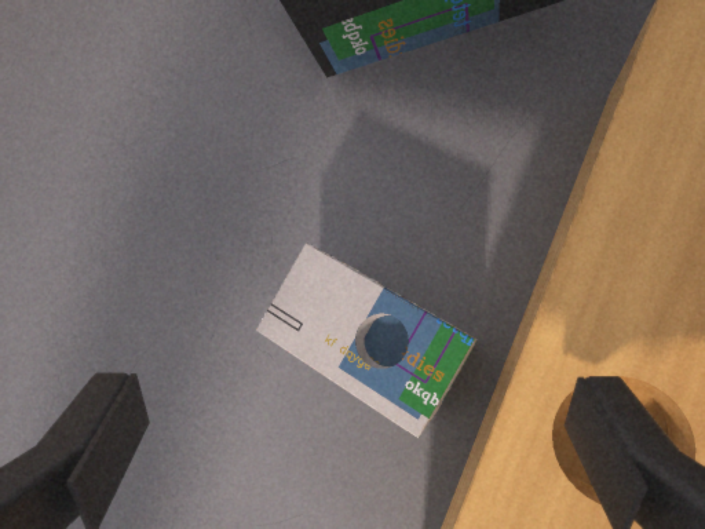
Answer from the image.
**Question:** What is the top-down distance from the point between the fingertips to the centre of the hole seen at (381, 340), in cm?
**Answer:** 1.3 centimeters

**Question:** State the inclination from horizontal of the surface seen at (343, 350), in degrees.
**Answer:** 0 degrees

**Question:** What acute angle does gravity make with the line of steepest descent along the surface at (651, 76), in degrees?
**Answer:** 90 degrees

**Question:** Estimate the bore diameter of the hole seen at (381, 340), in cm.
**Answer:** 1.6 centimeters

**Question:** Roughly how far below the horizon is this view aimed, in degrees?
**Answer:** 73 degrees

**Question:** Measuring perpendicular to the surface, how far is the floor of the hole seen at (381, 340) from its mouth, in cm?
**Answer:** 1.2 centimeters

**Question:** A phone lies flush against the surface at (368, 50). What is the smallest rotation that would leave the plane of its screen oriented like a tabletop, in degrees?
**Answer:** 90 degrees

